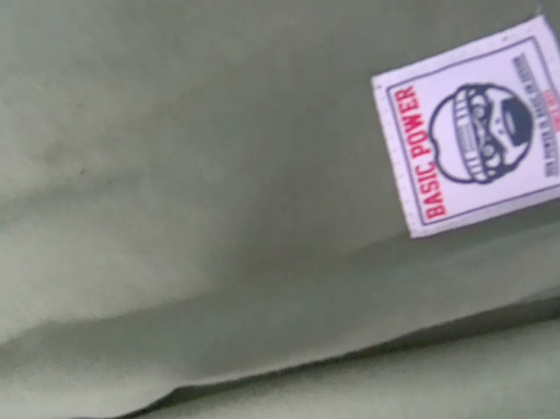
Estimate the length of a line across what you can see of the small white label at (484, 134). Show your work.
True size ≈ 4.1 cm
Edge pixels: (459, 47), (507, 212)
Size in the image = √((507 − 459)² + (212 − 47)²) = 172 px
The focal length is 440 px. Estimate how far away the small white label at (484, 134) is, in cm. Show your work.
Distance from the camera = focal length × true size / size in the image = 440 × 4.1 / 172 = 10.5 cm
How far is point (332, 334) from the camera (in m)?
0.131
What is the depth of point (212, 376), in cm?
14.2
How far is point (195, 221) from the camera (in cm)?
13.1
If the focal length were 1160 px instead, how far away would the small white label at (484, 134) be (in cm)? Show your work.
Distance from the camera = focal length × true size / size in the image = 1160 × 4.1 / 172 = 27.7 cm
